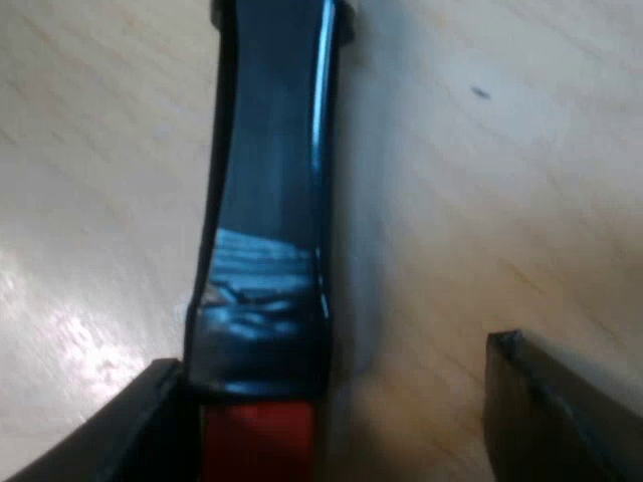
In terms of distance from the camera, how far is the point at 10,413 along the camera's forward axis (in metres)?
0.13

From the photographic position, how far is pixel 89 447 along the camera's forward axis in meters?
0.08

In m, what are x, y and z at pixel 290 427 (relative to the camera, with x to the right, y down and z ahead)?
(-0.007, 0.030, 0.106)

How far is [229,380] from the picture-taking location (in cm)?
10.1

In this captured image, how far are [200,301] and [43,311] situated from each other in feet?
0.16

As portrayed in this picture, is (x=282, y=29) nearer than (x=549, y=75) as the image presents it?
Yes

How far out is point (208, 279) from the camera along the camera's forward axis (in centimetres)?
10.1

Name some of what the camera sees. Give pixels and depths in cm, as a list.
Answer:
- handle (269, 201): 10.1 cm

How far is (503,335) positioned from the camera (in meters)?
0.11

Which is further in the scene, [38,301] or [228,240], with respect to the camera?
[38,301]

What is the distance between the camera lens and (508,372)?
0.10 metres

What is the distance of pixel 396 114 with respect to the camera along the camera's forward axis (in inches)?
5.24

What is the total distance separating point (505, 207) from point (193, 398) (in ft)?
0.24

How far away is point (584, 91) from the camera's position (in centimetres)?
13.3

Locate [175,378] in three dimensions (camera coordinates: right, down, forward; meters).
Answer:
(-0.026, 0.021, 0.102)

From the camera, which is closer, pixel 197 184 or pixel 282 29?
pixel 282 29
